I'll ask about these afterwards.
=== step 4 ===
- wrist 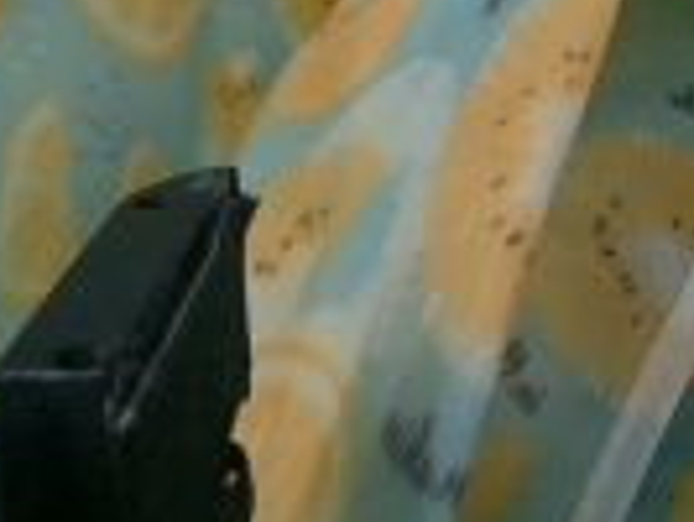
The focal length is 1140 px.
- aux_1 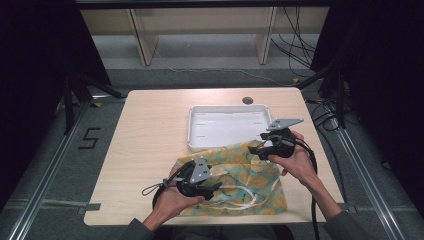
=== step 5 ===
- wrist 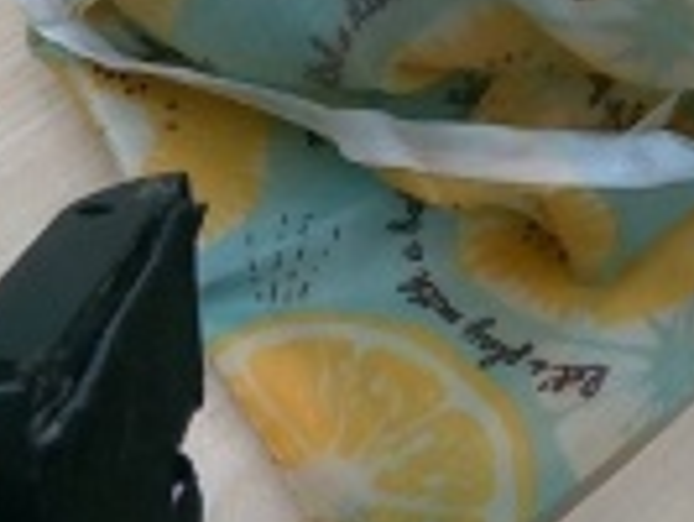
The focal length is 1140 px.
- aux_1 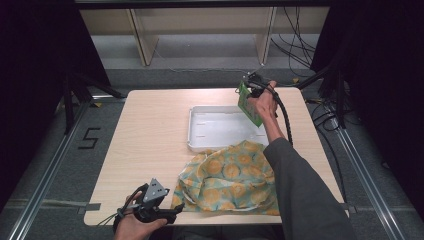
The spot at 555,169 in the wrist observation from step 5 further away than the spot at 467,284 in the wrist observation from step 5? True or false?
false
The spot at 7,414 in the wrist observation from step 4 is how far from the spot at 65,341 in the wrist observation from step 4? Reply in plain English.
The distance of the spot at 65,341 in the wrist observation from step 4 from the spot at 7,414 in the wrist observation from step 4 is about 6 millimetres.
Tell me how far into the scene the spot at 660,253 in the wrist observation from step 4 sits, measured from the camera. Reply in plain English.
Along the camera's viewing axis, the spot at 660,253 in the wrist observation from step 4 is 185 millimetres out.
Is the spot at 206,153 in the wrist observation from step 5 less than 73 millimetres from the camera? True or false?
false
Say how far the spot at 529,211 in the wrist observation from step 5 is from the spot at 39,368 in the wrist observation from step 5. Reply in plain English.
Measured in 3D, the distance from the spot at 529,211 in the wrist observation from step 5 to the spot at 39,368 in the wrist observation from step 5 is 103 millimetres.
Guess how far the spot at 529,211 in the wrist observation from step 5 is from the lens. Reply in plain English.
The camera sees the spot at 529,211 in the wrist observation from step 5 at a depth of 165 millimetres.
